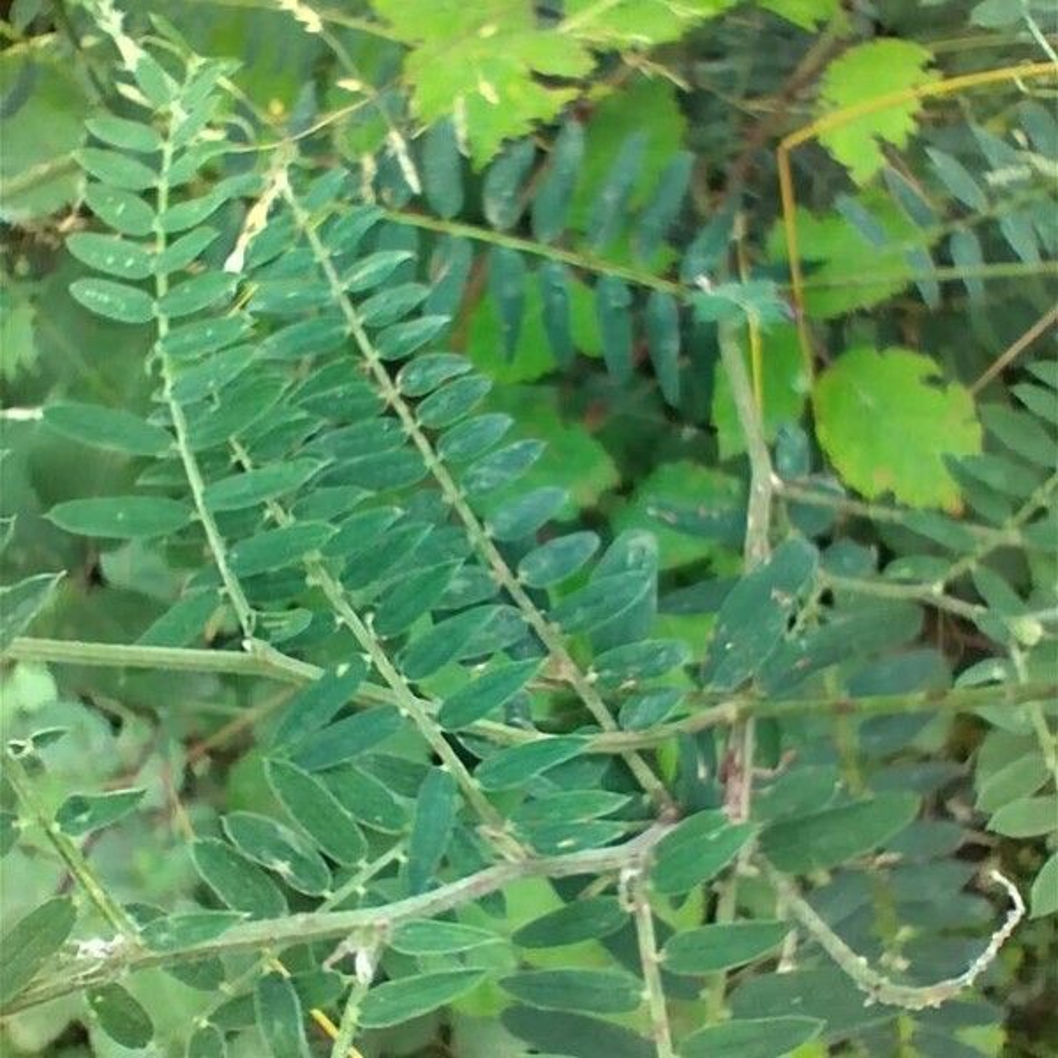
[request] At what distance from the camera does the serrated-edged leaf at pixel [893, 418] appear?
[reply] About 38.5 cm.
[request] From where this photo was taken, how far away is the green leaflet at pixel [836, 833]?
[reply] About 29.9 cm.
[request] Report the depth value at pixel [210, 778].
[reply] About 39.2 cm.
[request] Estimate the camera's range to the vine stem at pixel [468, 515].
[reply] About 31.9 cm.
